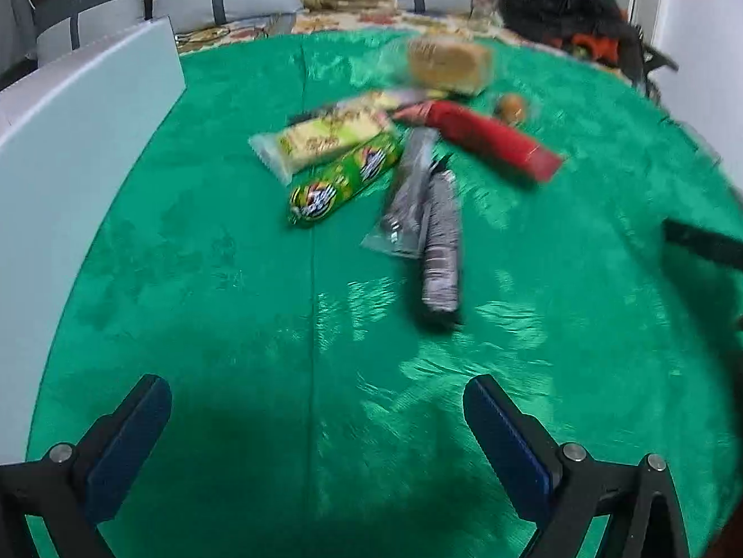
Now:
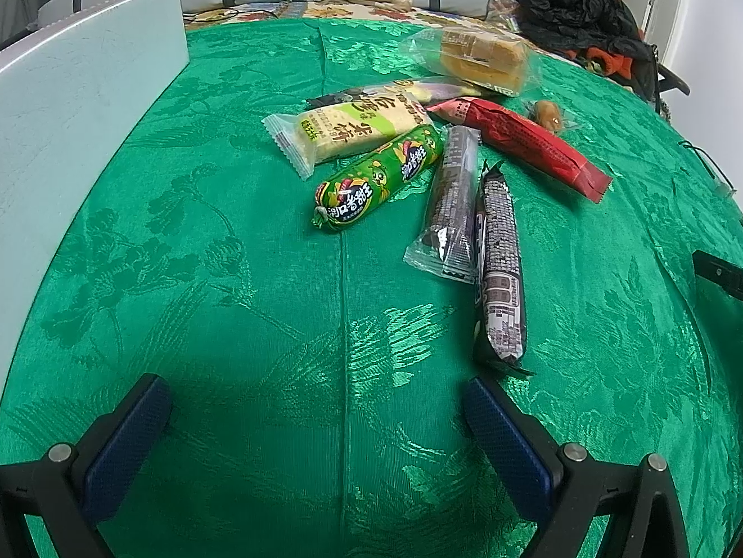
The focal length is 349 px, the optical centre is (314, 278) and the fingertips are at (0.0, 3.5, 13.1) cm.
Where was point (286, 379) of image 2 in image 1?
[268, 340]
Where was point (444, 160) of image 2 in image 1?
[402, 160]
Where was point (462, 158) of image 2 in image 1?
[416, 156]
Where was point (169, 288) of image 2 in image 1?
[179, 279]
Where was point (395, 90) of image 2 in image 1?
[364, 102]
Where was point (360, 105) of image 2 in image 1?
[329, 119]
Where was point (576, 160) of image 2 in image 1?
[526, 147]
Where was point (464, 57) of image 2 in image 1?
[426, 64]
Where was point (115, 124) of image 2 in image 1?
[125, 150]
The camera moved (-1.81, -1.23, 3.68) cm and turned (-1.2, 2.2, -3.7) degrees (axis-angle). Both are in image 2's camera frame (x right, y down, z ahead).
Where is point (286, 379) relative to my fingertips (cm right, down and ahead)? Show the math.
Same point in image 1: (268, 340)
Lens distortion: small
With the camera's turn undone = (268, 340) rotated by (1.2, -2.2, 3.7) degrees = (251, 329)
Disparity in y = 329 - 379 = -50 px
Pixels from centre = 329 - 278 = 51 px
Depth = (focal length × move down - pixels from centre × move ahead) / disparity = (349 × (-1.23) - 51 × 3.68) / (-50) = (-429.27 - 187.68) / (-50) = -616.95 / (-50) = 12.3 cm
Right of the camera = (x - centre x) × depth / focal length = (286 - 314) × 12.3 / 349 = -1.0 cm
Down from the camera = (y - centre y) × depth / focal length = (379 - 278) × 12.3 / 349 = 3.6 cm
From the fingertips = (right, down, depth) - fingertips = (-1.0, 3.6, 12.3) - (0.0, 3.5, 13.1) = (-1.0, 0.1, -0.8) cm
Would closing now pinch that exact spot? yes
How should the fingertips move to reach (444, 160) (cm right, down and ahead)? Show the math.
Same point in image 1: (402, 160)
Lens distortion: too large to triangulate
Depth ≈ 17.2 cm
Right of the camera ≈ 7.0 cm
Down from the camera ≈ -6.4 cm
From the fingertips = (right, down, depth) - fingertips = (7.0, -6.4, 17.2) - (0.0, 3.5, 13.1) = (7.0, -9.9, 4.1) cm
Would closing now pinch that exact spot? no
